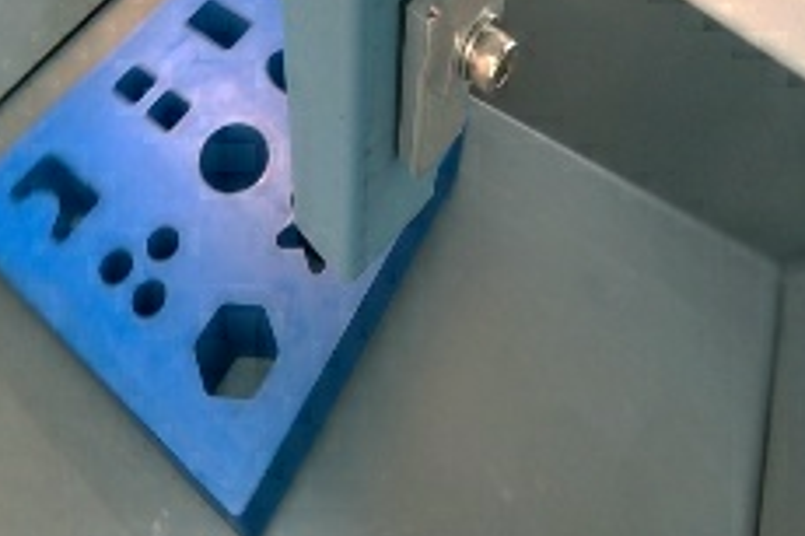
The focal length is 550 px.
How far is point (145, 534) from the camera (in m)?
0.285
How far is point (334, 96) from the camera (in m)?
0.117
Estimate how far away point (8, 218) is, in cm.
31.5
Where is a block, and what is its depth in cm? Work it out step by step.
Location: (148, 215)
Endpoints: (87, 73), (359, 357)
Size in pixels = √((359 - 87)² + (357 - 73)²) = 393 px
True size ≈ 23.2 cm
Depth = focal length × true size / size in pixels = 550 × 23.2 / 393 = 32.5 cm
